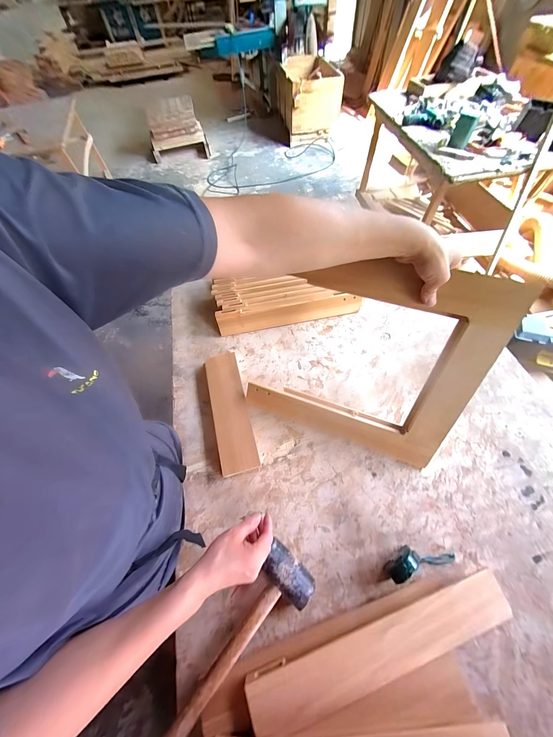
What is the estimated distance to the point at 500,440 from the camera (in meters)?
0.578

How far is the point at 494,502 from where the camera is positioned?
1.700ft

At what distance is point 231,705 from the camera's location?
374 millimetres

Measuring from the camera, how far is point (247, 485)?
0.552m

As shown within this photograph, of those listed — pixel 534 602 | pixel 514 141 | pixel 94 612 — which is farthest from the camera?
pixel 514 141

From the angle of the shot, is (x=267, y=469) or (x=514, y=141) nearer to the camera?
(x=267, y=469)

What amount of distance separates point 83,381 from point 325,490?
0.499 m

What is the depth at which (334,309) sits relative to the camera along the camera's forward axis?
2.507 feet

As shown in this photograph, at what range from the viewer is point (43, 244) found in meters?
0.176

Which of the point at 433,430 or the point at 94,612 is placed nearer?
the point at 94,612

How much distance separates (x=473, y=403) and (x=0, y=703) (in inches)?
35.42

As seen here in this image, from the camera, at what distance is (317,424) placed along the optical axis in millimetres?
594

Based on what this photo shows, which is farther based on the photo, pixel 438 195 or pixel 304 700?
pixel 438 195

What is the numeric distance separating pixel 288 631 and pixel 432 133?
7.493 feet

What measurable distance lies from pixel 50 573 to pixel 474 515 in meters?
0.694

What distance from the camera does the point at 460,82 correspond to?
5.143 feet

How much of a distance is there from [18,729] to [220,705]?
282 millimetres

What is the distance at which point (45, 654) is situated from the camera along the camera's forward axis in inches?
10.93

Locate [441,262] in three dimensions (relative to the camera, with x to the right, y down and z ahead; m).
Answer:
(0.238, -0.152, 0.349)

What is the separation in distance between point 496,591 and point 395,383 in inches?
16.69

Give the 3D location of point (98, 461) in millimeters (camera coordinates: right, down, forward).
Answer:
(-200, 105, 273)

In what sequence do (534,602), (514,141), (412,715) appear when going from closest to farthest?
(412,715), (534,602), (514,141)

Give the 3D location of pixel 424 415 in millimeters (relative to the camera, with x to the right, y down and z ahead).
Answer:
(307, 99, 503)
